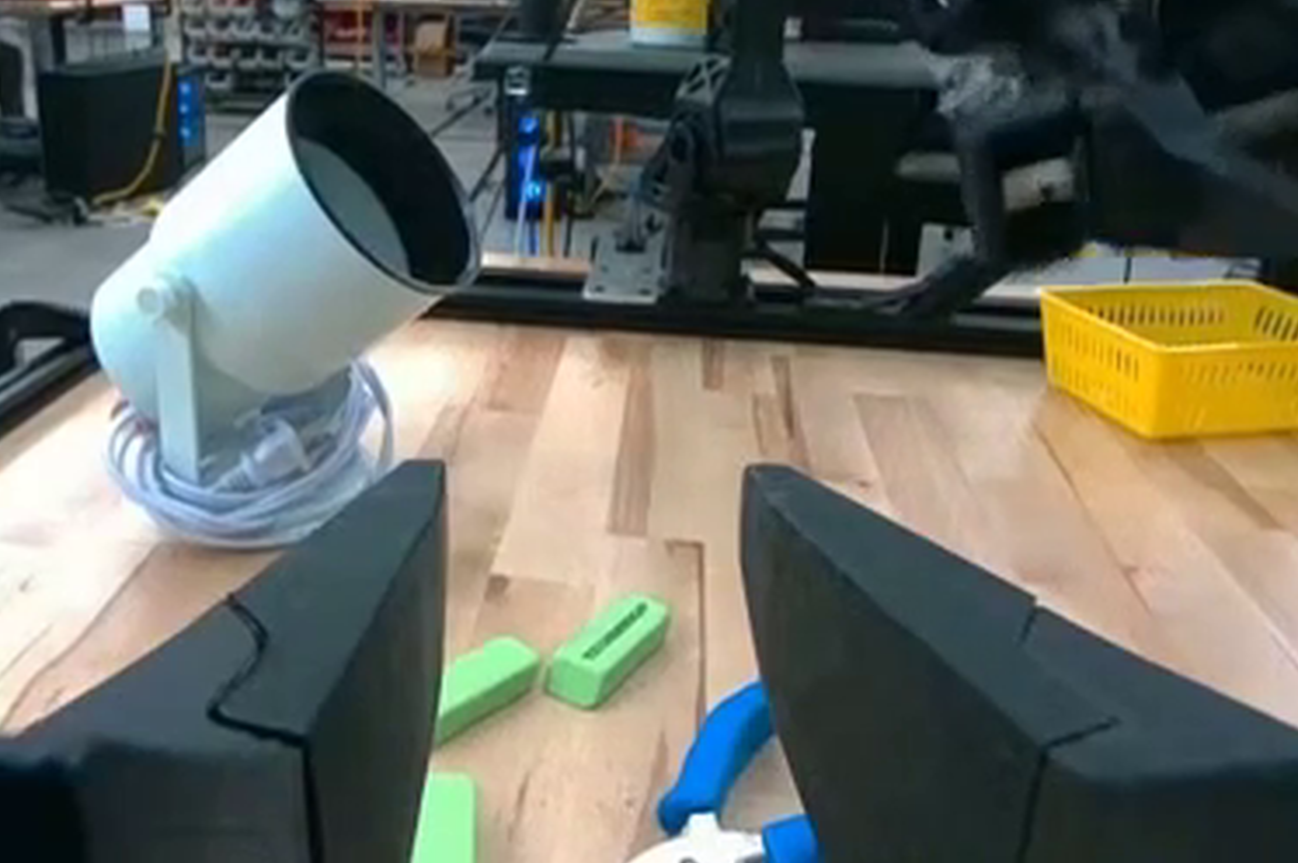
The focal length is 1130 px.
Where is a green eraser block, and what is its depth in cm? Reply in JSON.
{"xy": [628, 631], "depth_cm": 31.5}
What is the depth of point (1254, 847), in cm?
4.4
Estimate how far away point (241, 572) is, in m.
0.360
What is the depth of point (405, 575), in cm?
8.2
